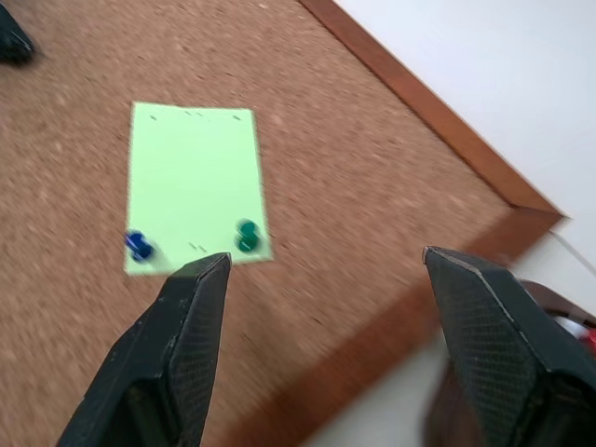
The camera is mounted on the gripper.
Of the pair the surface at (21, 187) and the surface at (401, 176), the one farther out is the surface at (401, 176).
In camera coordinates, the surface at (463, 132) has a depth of 18 centimeters.
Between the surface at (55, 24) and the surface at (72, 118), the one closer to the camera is the surface at (72, 118).
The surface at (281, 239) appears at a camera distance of 14 centimeters.
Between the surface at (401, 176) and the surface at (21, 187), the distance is 15 centimeters.
